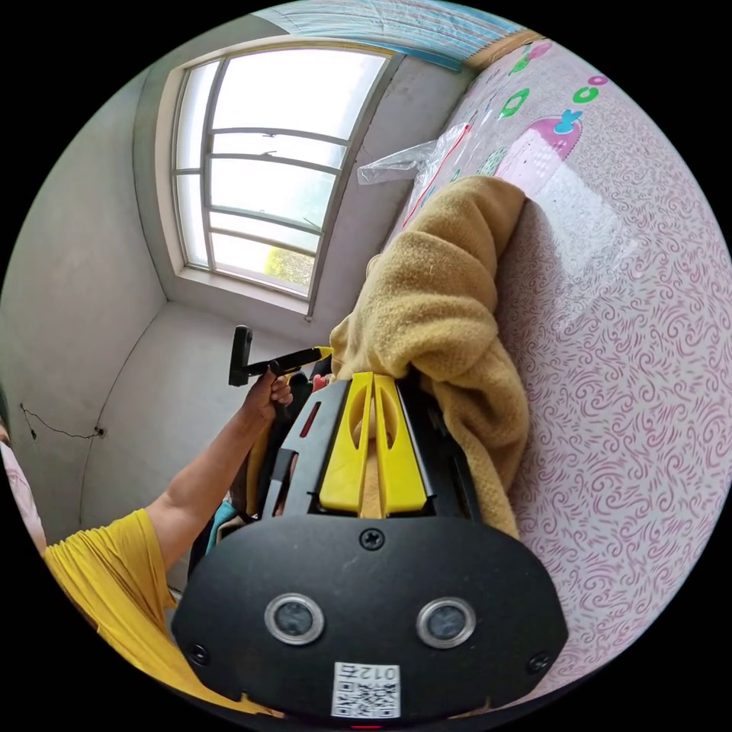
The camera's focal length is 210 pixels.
Guess how far the point at <219, 307> is from the lens. [m] Reply in plain English. -> The camera is 2.27 m from the point at <219, 307>.
Find the depth of the point at <303, 329>. [m] Reply in plain English. -> The camera is 2.48 m from the point at <303, 329>.
How far is the point at <259, 261> from the point at <219, 307>? [m] Reply in plain English. -> It's about 0.84 m.
How much farther into the scene does the point at <259, 261> lie than the point at <316, 226>? [m] Reply in plain English. -> Around 0.37 m, I think.
i need the depth for the point at <243, 293>
[m] Reply in plain English. -> The depth is 2.11 m.
how far away is the point at <243, 293> from the point at <316, 226>
[m] Reply in plain English. -> Around 1.13 m, point to point.
